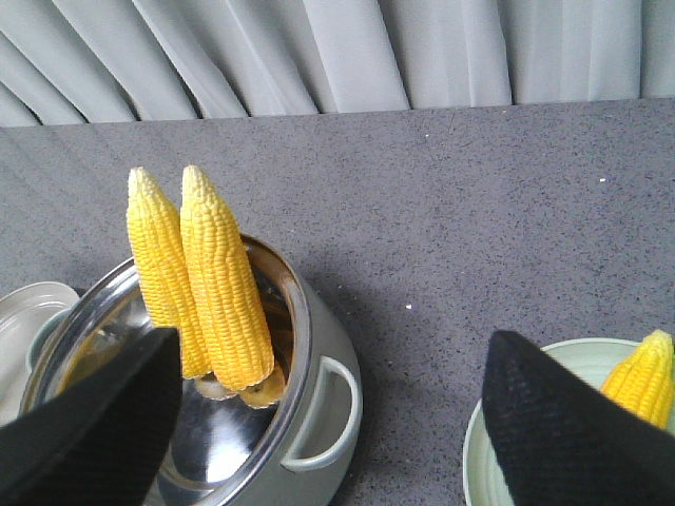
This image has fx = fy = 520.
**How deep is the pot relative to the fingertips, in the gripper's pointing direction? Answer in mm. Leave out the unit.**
227

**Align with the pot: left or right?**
left

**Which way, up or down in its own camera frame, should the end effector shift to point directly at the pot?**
down

